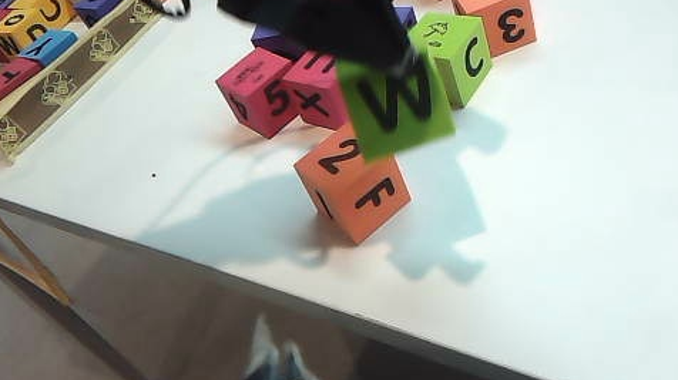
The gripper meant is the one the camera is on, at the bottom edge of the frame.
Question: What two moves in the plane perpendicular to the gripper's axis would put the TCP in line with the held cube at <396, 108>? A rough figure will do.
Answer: Right 34 millimeters, then down 94 millimeters.

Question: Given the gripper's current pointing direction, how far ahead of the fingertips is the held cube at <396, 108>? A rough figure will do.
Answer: Around 227 millimeters.

